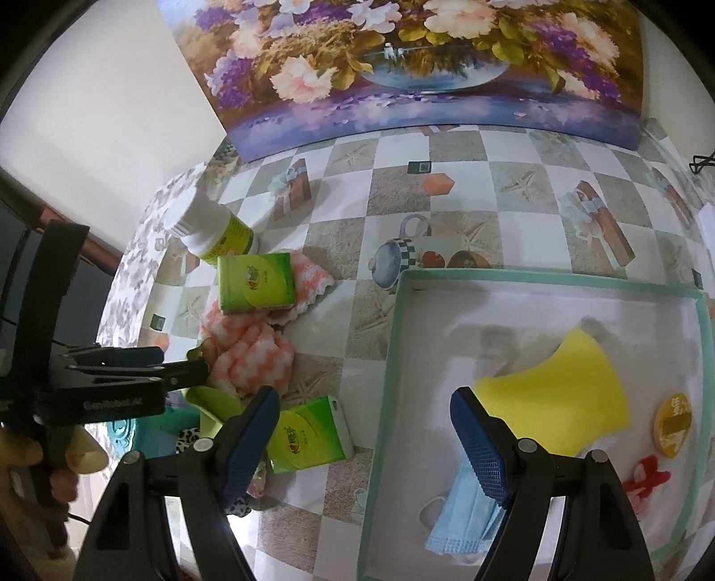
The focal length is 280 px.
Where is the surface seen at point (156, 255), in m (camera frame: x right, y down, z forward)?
(-0.367, -0.106, 0.381)

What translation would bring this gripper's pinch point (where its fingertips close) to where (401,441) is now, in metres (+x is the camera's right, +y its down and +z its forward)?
(0.026, 0.051, 0.046)

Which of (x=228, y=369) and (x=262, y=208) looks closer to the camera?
(x=228, y=369)

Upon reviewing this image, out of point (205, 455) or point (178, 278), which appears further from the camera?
point (178, 278)

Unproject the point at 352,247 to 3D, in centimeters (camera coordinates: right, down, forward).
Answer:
(-0.9, -6.1, 24.4)

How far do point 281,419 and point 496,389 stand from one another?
0.15 meters

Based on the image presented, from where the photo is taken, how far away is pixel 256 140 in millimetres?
327

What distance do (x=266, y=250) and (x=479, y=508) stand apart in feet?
0.98

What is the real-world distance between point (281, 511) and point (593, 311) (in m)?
0.30

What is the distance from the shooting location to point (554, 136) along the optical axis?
8.43 inches

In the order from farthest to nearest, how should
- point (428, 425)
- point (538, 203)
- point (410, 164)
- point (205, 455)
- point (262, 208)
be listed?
point (262, 208) > point (410, 164) > point (538, 203) > point (428, 425) > point (205, 455)

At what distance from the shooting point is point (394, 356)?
0.586 feet

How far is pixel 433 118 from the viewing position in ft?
0.86

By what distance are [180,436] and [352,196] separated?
0.29m

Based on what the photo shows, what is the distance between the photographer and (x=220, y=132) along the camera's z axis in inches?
15.52

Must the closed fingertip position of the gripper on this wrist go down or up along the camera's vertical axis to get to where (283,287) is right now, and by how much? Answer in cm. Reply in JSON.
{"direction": "up", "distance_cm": 6.0}

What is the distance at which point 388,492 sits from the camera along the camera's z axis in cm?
16.3

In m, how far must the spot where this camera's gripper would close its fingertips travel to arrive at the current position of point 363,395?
0.07

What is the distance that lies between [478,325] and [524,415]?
0.08 metres

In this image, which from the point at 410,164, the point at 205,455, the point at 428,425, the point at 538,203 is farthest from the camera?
the point at 410,164

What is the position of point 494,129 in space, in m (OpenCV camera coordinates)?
(0.156, -0.219, 0.241)

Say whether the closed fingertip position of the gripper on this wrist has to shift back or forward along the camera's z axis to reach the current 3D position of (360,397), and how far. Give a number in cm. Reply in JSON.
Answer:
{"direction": "forward", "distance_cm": 7.0}

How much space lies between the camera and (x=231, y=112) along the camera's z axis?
284 millimetres

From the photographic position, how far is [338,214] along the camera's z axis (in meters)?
0.26

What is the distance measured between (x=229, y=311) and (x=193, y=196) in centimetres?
11.2

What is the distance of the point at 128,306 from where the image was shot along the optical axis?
36.9 centimetres

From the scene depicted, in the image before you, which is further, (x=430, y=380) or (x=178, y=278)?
(x=178, y=278)
